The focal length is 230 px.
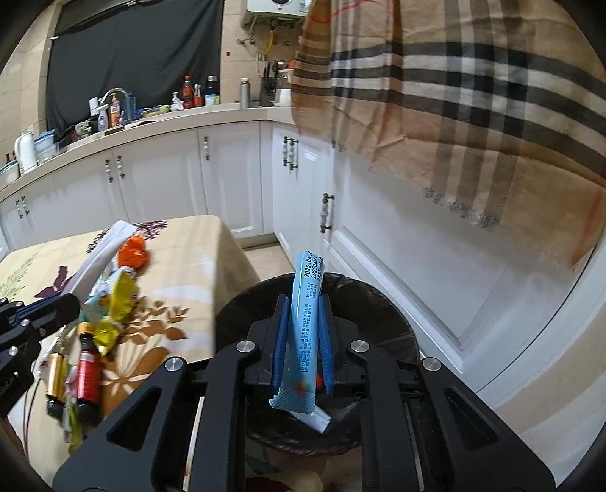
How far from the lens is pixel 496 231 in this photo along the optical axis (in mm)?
221

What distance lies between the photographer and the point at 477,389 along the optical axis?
248 millimetres

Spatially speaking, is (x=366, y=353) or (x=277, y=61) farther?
(x=277, y=61)

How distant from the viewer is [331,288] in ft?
1.215

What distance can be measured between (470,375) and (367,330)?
0.683ft

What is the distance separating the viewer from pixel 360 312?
35.7 centimetres

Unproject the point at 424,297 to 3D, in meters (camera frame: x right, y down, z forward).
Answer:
(0.212, 0.095, 0.366)

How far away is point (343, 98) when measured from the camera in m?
0.377

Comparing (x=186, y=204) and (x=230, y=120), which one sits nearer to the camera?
(x=230, y=120)

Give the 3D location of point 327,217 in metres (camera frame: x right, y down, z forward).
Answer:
(0.064, -0.073, 0.636)

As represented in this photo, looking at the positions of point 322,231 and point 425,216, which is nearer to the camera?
point 425,216

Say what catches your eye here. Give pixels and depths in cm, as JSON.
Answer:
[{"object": "yellow wrapper", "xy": [121, 295], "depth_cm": 18.1}, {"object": "table", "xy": [197, 242], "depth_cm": 30.6}, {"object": "plaid cloth", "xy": [474, 95], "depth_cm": 15.8}, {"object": "black-lined trash bin", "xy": [379, 314], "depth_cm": 33.0}, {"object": "long light-blue sachet", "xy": [306, 322], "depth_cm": 10.9}]

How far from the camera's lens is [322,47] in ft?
1.268

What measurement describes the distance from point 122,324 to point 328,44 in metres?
0.619

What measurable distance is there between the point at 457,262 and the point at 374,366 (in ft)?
0.991

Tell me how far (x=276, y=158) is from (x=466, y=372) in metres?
1.043

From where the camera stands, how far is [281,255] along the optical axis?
4.233 feet

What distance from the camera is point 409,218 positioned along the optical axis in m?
0.373
